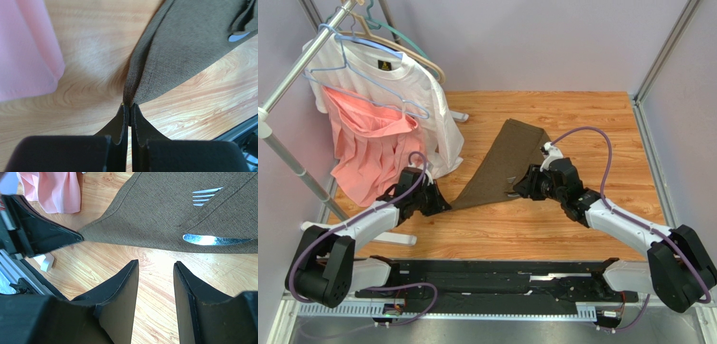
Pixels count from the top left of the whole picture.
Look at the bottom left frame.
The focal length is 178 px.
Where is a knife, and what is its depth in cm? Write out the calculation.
Location: (215, 240)
Edge pixels: (183, 238), (242, 243)
Apparent span = sqrt((242 - 183)^2 + (243 - 238)^2) = 59 px
Actual span: about 7.5 cm
Distance = focal length * actual span / apparent span = 178 * 7.5 / 59 = 22.6 cm
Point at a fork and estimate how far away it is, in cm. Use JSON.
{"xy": [204, 196], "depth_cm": 22.8}
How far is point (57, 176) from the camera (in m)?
0.37
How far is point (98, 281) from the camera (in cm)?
34.1
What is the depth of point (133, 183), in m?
0.29
